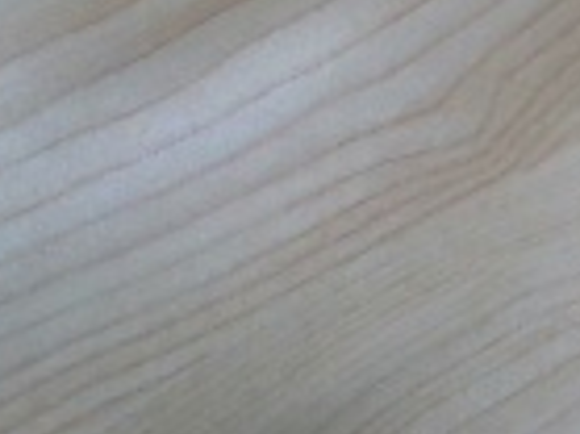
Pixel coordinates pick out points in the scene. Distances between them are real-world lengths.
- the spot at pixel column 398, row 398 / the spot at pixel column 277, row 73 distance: 0.06 m
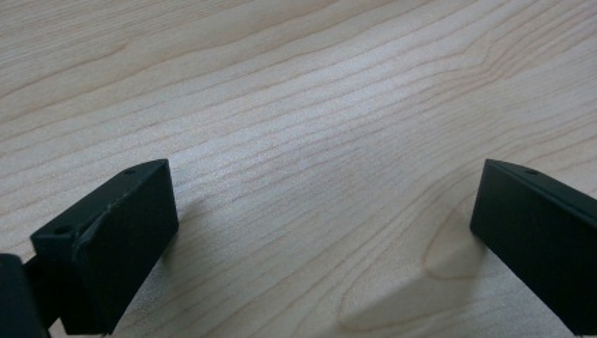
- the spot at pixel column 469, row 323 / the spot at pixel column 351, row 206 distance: 0.05 m
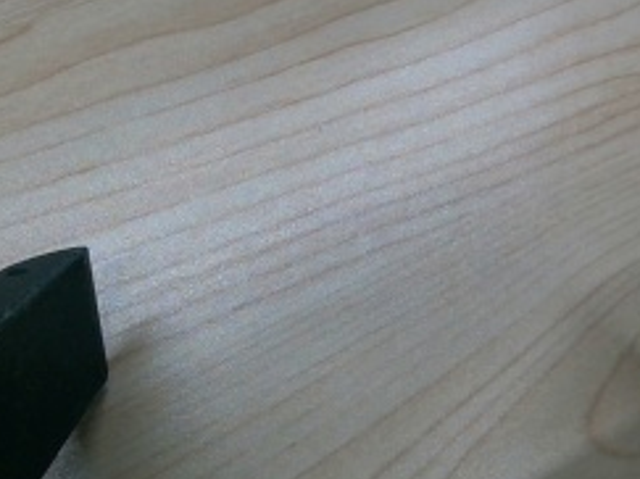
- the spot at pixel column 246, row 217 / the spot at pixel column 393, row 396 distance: 0.04 m
